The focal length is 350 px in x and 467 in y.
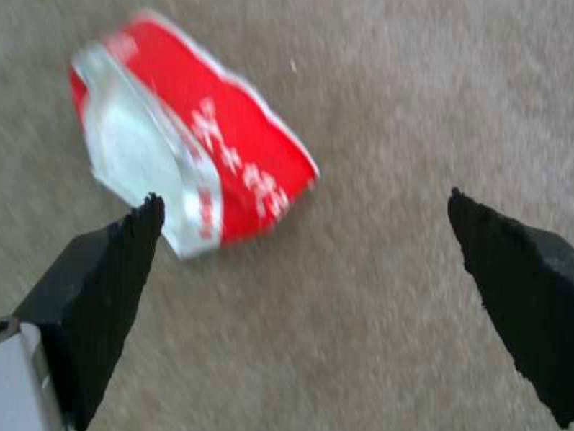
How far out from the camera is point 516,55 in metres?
0.34

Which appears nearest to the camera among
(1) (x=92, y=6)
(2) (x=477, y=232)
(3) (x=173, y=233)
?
(2) (x=477, y=232)

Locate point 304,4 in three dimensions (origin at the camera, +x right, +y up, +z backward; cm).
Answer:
(1.5, 13.9, -30.6)

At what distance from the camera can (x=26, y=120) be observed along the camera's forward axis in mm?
236

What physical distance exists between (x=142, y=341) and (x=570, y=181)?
0.36m

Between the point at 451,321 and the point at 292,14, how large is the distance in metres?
0.22

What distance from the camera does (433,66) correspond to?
31.4cm

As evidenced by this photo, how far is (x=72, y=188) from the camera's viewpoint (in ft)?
0.75

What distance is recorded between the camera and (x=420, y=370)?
0.790ft

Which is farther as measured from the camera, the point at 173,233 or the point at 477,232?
the point at 173,233

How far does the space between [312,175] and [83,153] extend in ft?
0.52

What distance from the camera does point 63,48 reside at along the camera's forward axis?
0.25 meters

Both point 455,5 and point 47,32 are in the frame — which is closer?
point 47,32

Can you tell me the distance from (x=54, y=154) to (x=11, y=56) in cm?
6.9

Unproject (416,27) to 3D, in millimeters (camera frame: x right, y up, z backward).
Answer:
(119, 130, -323)

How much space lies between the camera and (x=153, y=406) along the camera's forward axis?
8.11 inches

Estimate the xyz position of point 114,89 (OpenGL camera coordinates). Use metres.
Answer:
(-0.102, 0.056, -0.204)

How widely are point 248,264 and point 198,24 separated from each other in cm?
15.4

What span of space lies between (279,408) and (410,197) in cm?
15.3

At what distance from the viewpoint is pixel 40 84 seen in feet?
0.80

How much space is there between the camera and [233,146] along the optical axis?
0.747 ft

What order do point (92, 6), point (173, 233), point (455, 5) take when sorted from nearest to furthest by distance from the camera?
1. point (173, 233)
2. point (92, 6)
3. point (455, 5)

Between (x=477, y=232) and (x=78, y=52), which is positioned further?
(x=78, y=52)
